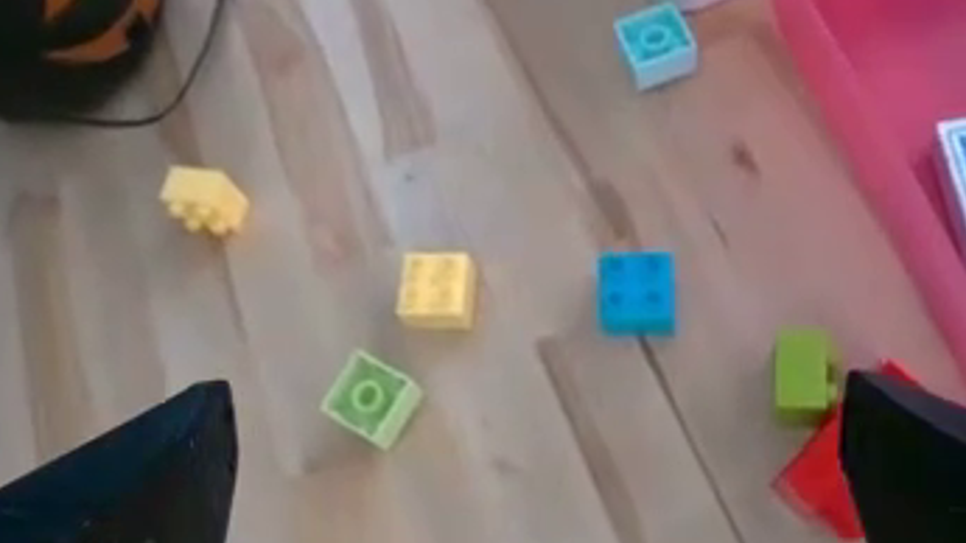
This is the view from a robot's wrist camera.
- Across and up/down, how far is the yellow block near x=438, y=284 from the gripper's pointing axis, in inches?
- The in-plane displacement from the gripper axis to the yellow block near x=438, y=284 amounts to 1.1 inches left and 3.9 inches down.
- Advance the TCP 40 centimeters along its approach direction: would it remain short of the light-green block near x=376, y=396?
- Nope
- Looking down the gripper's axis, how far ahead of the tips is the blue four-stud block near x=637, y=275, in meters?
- 0.279 meters.
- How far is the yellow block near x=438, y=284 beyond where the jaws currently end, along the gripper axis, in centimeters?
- 30.0 centimeters from the fingertips.
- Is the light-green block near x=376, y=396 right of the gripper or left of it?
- left
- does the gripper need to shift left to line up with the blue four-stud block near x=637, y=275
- Nope
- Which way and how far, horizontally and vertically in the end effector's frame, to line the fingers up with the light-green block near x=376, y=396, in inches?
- It's 2.2 inches left and 5.6 inches down in the gripper's frame.
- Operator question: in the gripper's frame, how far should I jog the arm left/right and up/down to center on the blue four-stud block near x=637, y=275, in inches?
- Move 2.3 inches right and 3.4 inches down.
